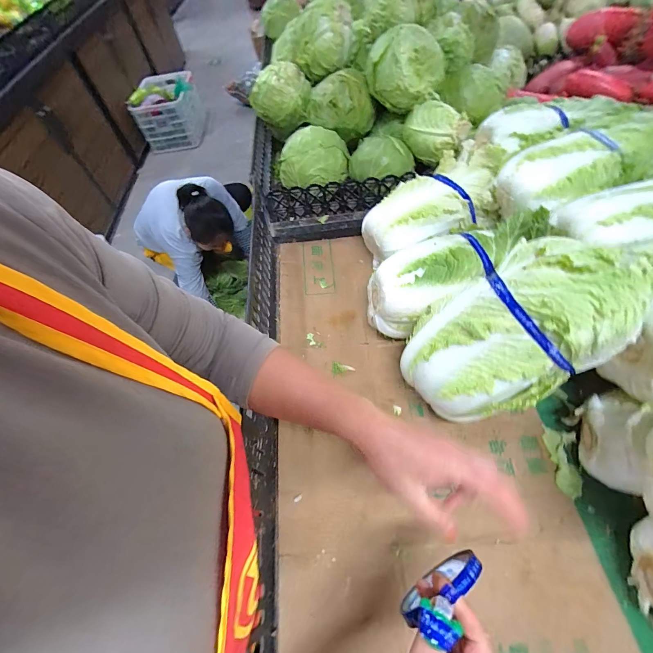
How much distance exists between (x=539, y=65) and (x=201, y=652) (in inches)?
60.17

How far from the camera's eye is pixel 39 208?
0.640 ft

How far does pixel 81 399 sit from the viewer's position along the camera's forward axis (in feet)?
0.541

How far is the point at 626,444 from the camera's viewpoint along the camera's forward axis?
39.9 centimetres

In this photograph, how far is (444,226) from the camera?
2.049 ft

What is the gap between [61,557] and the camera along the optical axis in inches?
5.47

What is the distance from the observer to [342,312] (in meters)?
0.688

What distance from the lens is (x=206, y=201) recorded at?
1.246m

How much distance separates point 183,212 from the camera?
1313mm

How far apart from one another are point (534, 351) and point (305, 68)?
3.010 ft

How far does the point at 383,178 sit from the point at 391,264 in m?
0.296

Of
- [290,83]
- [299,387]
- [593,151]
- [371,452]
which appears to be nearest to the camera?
[371,452]

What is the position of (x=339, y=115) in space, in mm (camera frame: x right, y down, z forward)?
(32, -518, 794)

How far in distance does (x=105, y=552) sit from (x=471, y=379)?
414 millimetres

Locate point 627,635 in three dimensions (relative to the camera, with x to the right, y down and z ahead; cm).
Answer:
(36.8, 37.8, 39.7)

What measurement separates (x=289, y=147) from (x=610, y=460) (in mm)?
868

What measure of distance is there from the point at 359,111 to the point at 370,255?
38.6 centimetres

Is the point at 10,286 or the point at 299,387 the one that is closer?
the point at 10,286

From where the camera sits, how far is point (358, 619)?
0.430 meters

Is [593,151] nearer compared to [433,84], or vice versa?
[593,151]

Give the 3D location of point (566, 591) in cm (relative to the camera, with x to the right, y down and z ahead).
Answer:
(31.3, 34.6, 42.3)

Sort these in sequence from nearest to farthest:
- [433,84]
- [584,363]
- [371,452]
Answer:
[371,452] < [584,363] < [433,84]

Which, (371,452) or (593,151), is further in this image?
(593,151)
